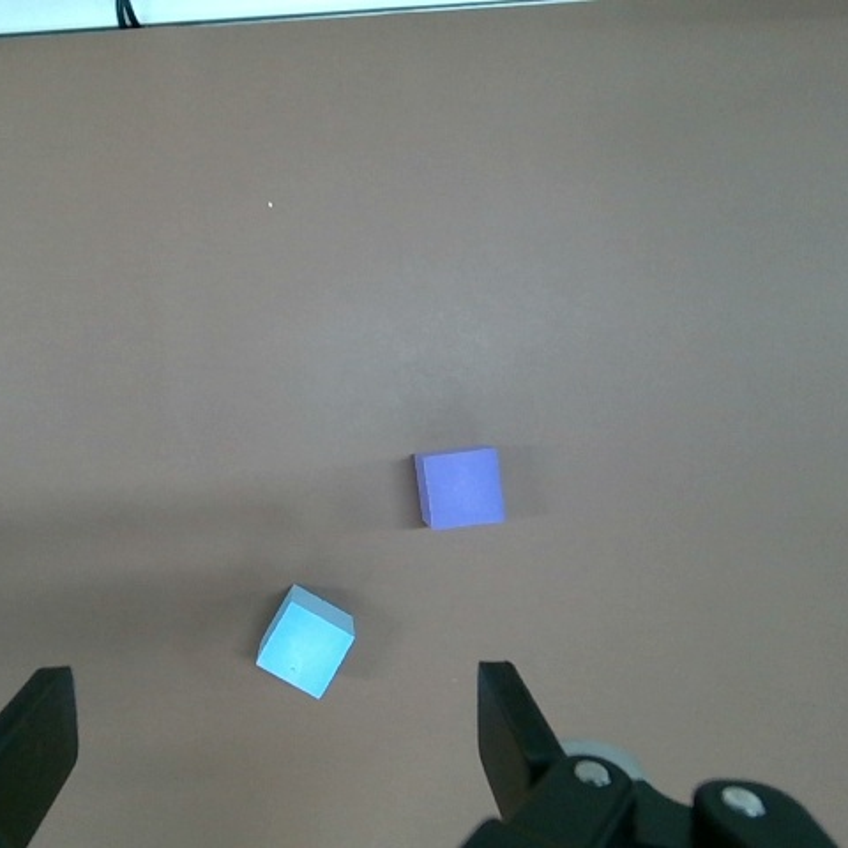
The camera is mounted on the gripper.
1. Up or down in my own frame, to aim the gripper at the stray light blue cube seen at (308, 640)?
down
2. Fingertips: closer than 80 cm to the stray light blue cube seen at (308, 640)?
yes
